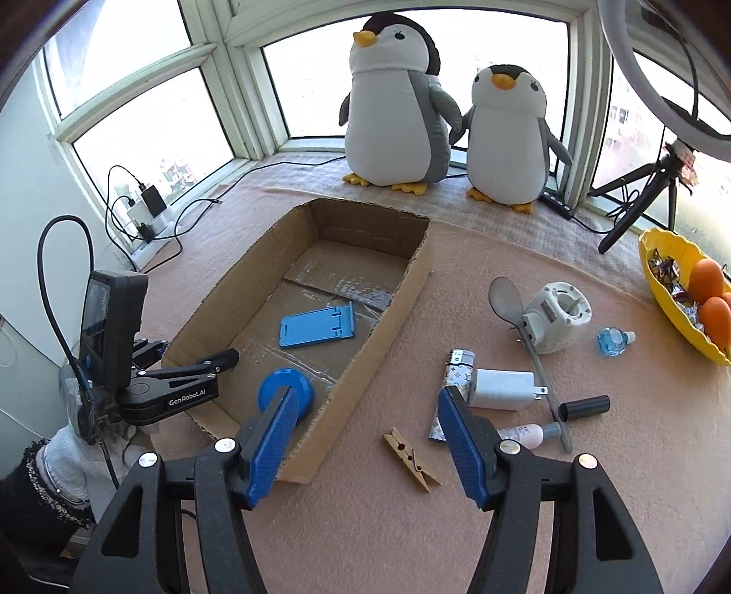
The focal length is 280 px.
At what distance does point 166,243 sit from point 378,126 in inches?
18.39

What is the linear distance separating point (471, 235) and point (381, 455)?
0.895 ft

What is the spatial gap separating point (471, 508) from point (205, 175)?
32.29 inches

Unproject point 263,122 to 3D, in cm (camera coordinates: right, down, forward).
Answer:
(-25.9, -49.2, 55.4)

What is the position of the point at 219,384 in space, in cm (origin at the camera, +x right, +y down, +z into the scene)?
(-15.1, 6.8, 25.7)

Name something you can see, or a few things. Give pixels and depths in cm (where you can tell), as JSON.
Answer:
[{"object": "patterned lighter", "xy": [458, 372], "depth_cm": 22.2}, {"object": "blue round disc", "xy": [297, 381]}, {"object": "shallow cardboard box", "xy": [402, 293], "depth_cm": 22.1}, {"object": "spoon", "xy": [505, 299], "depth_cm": 22.2}, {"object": "white charger", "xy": [503, 387], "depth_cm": 18.4}, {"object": "small blue bottle", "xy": [611, 340]}]

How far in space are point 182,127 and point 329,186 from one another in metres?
0.44

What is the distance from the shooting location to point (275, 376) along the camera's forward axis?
23.4cm

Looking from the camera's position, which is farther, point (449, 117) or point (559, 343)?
point (449, 117)

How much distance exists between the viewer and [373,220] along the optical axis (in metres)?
0.30

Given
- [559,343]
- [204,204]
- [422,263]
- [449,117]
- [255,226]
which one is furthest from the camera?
[204,204]

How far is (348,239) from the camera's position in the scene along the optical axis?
0.34m

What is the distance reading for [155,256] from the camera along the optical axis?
45.1 centimetres

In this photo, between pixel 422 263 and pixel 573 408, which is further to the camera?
pixel 422 263

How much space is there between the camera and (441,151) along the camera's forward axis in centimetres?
35.9

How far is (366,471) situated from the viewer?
197 millimetres

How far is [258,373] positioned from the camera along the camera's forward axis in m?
0.26

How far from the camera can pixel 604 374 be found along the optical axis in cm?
19.8
